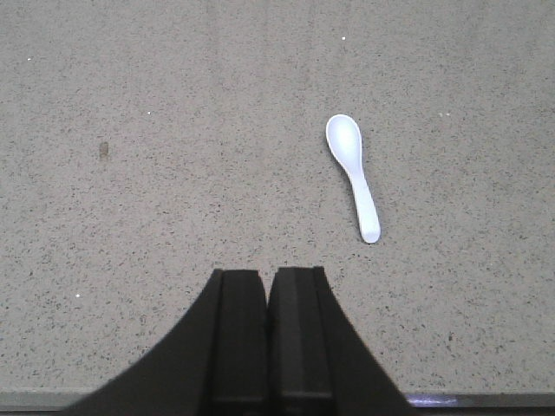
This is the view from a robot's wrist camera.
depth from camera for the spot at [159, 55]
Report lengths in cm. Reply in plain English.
It's roughly 57.8 cm from the lens.
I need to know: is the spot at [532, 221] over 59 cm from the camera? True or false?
false
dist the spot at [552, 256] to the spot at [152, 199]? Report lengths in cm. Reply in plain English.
It comes to 36.7 cm.
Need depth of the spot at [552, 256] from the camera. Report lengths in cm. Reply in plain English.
Close to 37.7 cm.
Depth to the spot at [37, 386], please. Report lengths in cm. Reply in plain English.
Its depth is about 30.8 cm.
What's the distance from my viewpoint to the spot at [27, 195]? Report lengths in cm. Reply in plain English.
Around 42.2 cm.
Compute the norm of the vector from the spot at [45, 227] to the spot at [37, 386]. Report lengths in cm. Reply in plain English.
Estimated: 14.4 cm.
